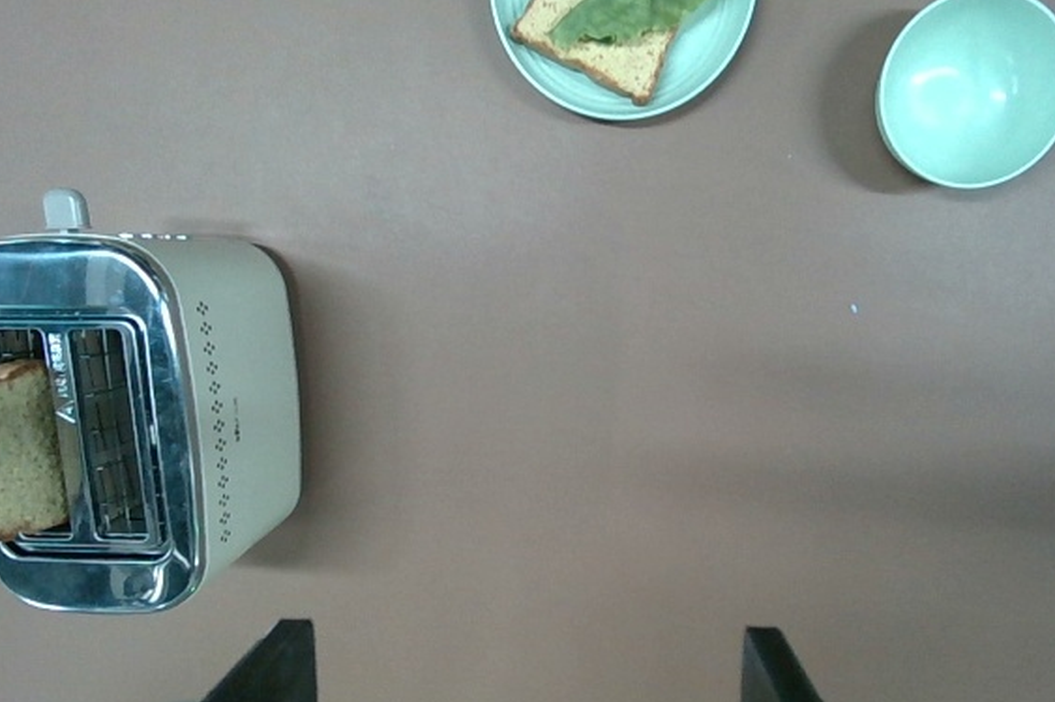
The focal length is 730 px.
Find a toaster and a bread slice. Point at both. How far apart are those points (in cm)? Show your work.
Toaster: at (214, 422), depth ≈ 48.9 cm
Bread slice: at (17, 468), depth ≈ 44.9 cm
Difference across the image ≈ 10.8 cm
Depth difference = 48.9 − 44.9 = 4.0 cm
Total distance = √(difference across the image² + depth difference²) = √(10.8² + 4.0²) = 11.5 cm
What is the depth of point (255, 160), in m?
0.598
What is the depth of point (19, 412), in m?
0.445
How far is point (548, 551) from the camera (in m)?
0.650
